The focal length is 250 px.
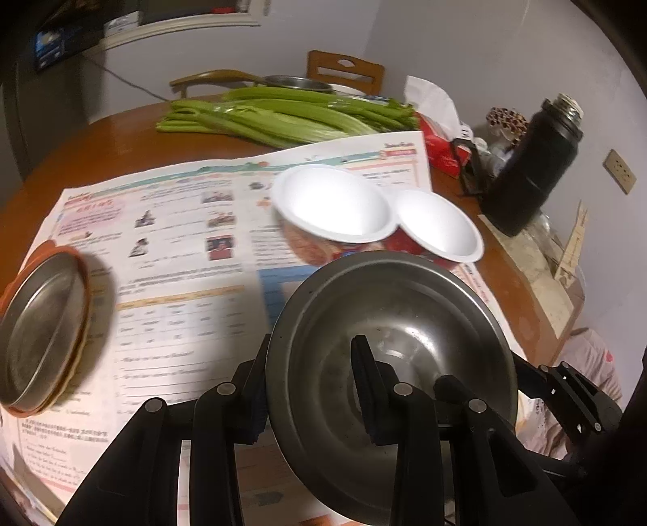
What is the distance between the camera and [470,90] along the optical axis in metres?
0.61

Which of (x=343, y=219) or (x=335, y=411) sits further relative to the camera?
(x=343, y=219)

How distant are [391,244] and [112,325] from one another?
258 mm

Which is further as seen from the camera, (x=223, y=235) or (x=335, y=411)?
(x=223, y=235)

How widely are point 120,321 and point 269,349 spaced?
145mm

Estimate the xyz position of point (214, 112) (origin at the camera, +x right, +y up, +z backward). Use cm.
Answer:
(-16.7, 25.9, -30.6)

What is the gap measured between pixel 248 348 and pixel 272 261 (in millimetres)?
79

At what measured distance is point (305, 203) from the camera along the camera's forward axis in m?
0.22

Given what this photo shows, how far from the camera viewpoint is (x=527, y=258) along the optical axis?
340 millimetres

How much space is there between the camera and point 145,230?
0.20 metres

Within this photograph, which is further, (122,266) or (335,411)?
(122,266)

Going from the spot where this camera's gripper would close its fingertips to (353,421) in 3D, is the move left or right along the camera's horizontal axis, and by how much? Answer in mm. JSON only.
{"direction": "right", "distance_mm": 19}

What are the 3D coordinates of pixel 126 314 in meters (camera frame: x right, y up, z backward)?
(-0.151, -0.030, -0.151)

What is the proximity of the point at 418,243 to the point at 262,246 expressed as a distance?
13.4 cm

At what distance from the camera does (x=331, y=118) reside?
0.986ft

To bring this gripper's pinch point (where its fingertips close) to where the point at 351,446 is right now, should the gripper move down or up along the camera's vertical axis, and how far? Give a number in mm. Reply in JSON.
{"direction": "down", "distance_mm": 52}

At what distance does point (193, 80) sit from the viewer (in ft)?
2.68

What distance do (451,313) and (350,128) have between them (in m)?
0.28

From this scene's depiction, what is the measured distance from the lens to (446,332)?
0.482 feet

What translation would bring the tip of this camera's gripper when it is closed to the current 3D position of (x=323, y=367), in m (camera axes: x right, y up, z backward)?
(0.002, -0.015, 0.000)

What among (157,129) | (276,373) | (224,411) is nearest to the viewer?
(224,411)

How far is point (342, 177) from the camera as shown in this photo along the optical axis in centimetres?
23.2

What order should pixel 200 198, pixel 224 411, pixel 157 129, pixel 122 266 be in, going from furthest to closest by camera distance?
pixel 157 129 > pixel 200 198 > pixel 122 266 > pixel 224 411

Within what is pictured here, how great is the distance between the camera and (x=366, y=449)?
0.11 meters

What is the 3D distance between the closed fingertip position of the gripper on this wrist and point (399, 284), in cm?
5.7

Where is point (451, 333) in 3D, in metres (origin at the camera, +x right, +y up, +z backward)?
(0.087, -0.037, -0.145)

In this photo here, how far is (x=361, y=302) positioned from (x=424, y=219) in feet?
0.55
